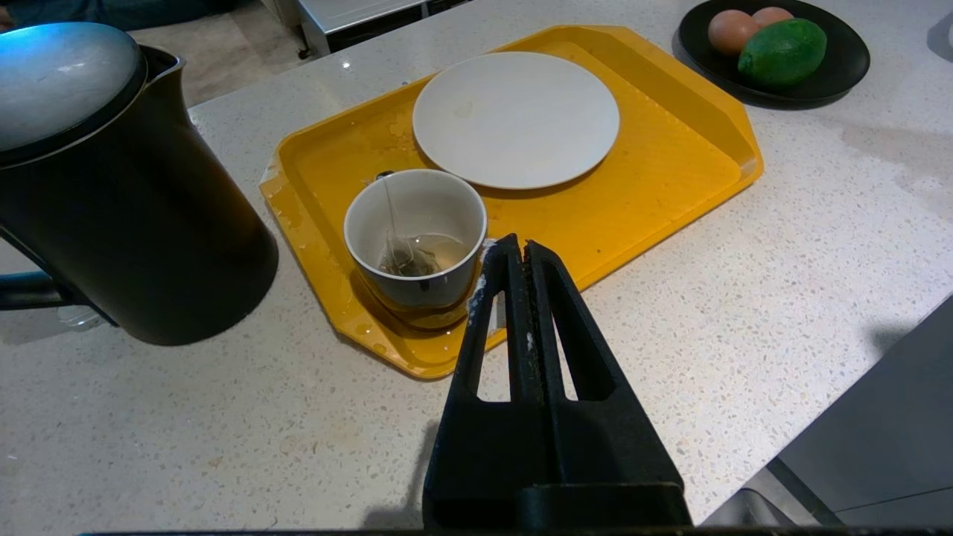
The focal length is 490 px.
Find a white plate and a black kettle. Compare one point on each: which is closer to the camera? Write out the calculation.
White plate: at (514, 110), depth ≈ 49.4 cm
Black kettle: at (127, 213), depth ≈ 27.5 cm
Comparison: 27.5 < 49.4
Closer: black kettle
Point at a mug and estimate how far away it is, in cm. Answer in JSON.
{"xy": [438, 203], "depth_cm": 33.9}
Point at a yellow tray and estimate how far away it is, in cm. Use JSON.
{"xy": [683, 161], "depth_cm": 46.4}
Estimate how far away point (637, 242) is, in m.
0.41
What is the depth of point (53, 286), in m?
0.33
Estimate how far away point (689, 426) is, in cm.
33.0
